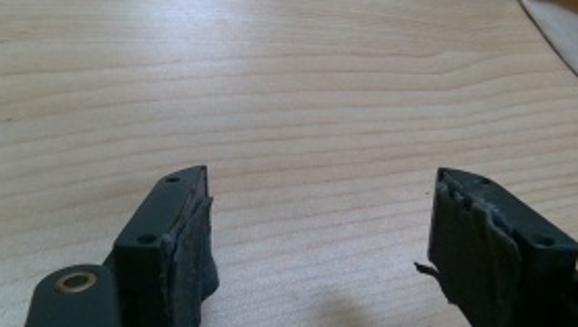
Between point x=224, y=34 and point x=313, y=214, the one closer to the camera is point x=313, y=214.
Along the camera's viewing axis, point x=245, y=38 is 16.5 cm out.
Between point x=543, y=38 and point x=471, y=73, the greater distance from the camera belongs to point x=543, y=38.
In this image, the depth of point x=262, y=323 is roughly 10.4 cm.
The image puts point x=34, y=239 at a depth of 10.0 cm.
